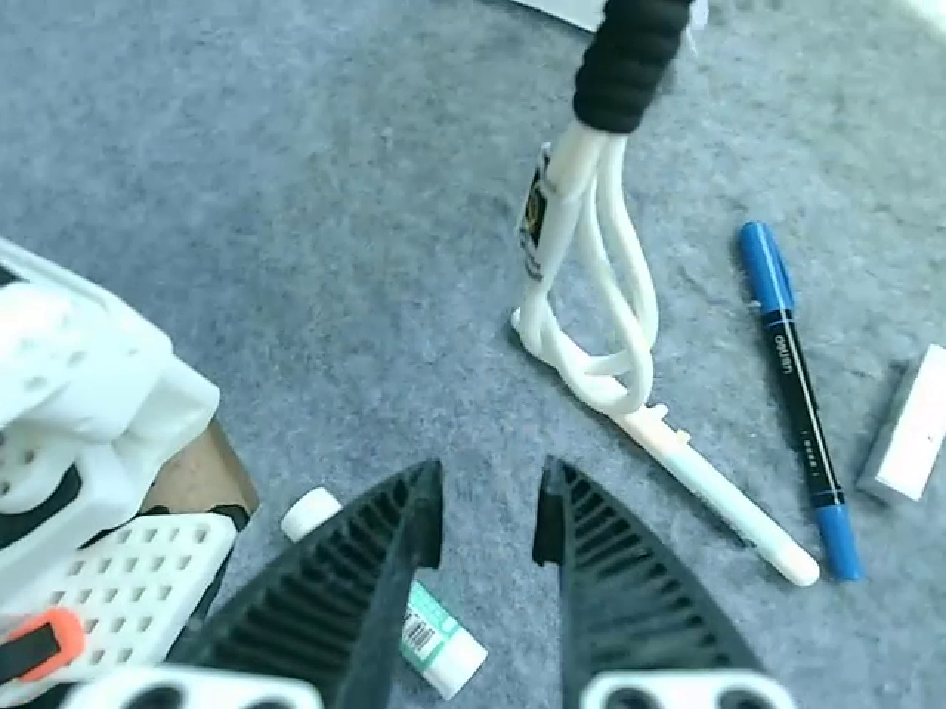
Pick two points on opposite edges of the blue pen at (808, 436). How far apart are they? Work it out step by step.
Physical size ≈ 13.6 cm
Edge pixels: (753, 222), (846, 580)
Size in pixels = √((846 − 753)² + (580 − 222)²) = 370 px
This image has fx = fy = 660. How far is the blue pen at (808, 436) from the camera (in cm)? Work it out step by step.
Depth = focal length × physical size ÷ size in pixels = 660 × 13.6 ÷ 370 = 24.3 cm
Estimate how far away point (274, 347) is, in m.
0.26
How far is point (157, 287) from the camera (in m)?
0.27
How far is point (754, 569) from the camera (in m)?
0.23
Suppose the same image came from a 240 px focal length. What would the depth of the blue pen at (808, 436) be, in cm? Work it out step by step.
Depth = focal length × physical size ÷ size in pixels = 240 × 13.6 ÷ 370 = 8.8 cm
